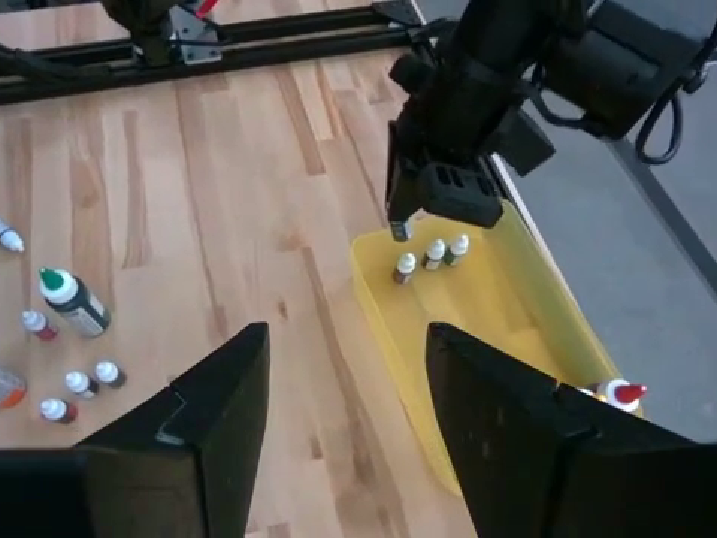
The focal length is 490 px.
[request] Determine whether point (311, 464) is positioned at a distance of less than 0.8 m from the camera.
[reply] Yep.
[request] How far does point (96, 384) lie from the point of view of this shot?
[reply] 45.2 cm.
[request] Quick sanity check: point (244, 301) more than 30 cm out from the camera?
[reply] Yep.
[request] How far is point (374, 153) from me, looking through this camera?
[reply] 62.9 cm.
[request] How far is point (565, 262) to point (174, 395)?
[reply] 169.1 cm.
